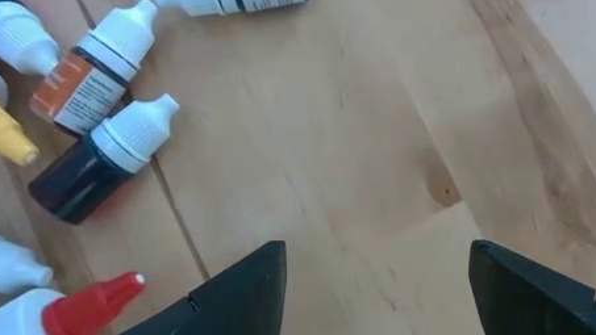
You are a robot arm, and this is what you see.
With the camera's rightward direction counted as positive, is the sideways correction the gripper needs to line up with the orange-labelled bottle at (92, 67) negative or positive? negative
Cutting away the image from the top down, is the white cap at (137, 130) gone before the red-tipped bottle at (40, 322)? yes
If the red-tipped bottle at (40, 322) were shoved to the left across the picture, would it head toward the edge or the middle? the edge
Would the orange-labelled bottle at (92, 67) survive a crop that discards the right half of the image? yes
